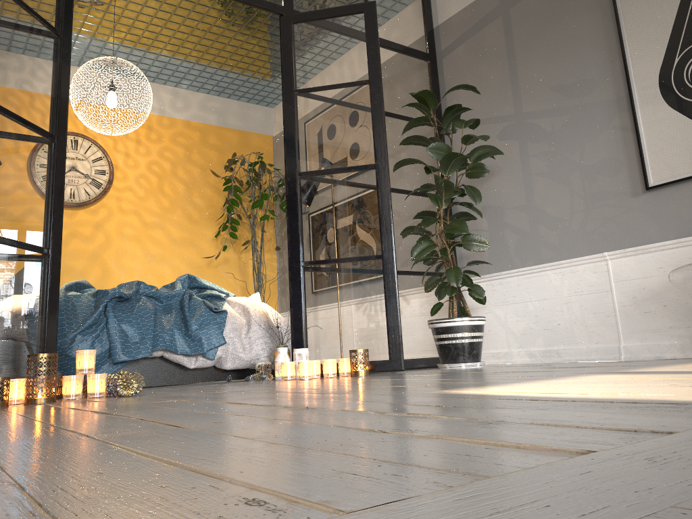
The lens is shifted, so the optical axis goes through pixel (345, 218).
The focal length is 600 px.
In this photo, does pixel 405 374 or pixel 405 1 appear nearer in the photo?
pixel 405 374

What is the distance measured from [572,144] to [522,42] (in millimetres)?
852

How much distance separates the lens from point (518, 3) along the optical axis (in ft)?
13.4

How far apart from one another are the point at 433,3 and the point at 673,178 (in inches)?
97.9

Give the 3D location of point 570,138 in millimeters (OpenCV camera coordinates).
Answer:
(1377, -494, 3675)

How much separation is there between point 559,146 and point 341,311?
1.70 meters

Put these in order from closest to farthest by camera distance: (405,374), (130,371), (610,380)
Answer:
(610,380) < (405,374) < (130,371)

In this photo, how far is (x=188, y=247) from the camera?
601 centimetres

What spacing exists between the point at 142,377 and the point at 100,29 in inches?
146

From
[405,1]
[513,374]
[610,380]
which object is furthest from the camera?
[405,1]

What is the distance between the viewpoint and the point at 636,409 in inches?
37.6

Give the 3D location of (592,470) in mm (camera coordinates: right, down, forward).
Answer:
(213, 218, 517)

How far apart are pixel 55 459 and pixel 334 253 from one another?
109 inches

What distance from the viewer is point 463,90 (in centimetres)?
446

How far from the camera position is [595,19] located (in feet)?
11.8

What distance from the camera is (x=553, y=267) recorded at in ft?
12.1

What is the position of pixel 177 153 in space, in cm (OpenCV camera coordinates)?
(-174, -68, 616)

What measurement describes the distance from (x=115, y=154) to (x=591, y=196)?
4350 mm

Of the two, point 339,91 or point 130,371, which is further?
point 339,91

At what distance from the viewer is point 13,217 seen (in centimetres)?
255

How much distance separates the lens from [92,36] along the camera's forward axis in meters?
5.26

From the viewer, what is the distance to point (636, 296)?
128 inches

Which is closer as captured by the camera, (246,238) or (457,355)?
(457,355)
